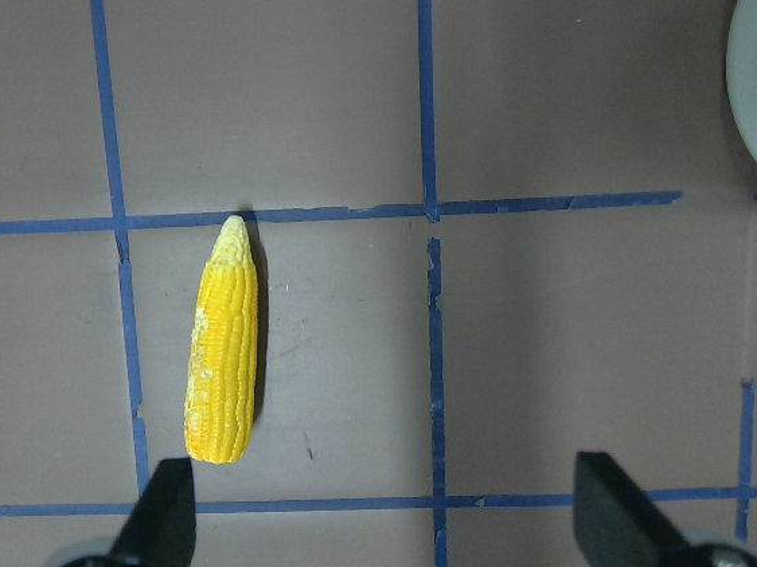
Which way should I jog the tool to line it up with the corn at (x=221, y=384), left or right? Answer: Left
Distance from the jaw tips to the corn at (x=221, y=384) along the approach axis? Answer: 0.278 m
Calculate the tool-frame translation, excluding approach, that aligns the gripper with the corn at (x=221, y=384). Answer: Left by 0.093 m; down by 0.073 m
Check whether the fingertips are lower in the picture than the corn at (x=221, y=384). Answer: Yes
